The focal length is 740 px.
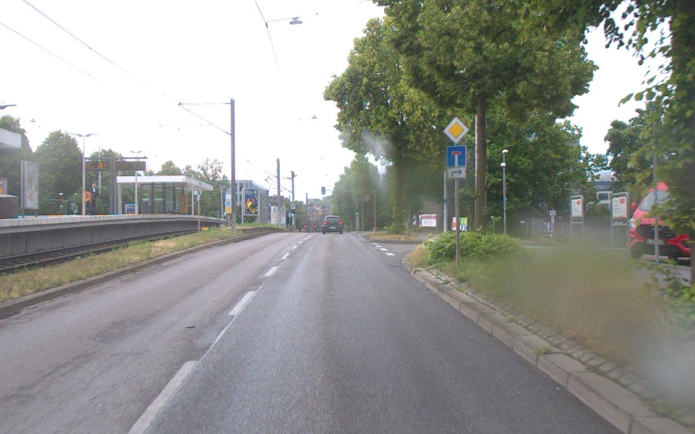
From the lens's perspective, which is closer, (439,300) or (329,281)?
(439,300)

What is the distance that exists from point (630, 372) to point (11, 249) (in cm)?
2152

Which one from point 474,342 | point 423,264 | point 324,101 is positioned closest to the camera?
point 474,342

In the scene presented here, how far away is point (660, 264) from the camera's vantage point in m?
7.06

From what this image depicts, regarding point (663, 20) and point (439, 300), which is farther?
point (439, 300)

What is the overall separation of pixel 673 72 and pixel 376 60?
101ft

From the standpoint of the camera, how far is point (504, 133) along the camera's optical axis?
6223 centimetres

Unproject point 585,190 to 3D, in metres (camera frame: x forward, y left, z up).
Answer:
(63.78, -20.47, 2.16)

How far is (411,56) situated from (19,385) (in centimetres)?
1360

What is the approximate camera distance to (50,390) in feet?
20.1

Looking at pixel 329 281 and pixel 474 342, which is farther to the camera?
pixel 329 281

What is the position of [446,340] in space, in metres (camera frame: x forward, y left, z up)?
(8.66, -1.15, -1.37)

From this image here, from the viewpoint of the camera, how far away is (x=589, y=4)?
747cm

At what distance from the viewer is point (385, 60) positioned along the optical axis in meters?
37.8

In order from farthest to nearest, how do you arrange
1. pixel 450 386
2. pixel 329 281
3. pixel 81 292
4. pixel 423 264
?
pixel 423 264
pixel 329 281
pixel 81 292
pixel 450 386

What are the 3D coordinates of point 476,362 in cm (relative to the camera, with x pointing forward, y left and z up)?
(740, -129, -138)

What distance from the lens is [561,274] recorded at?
1331cm

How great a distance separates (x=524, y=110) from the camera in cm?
1966

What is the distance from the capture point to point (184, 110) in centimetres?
4190

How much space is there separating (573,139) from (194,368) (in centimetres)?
6515

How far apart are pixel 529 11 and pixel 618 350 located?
4.09 m

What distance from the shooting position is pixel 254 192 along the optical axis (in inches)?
2108

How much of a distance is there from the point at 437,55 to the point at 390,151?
71.0 ft
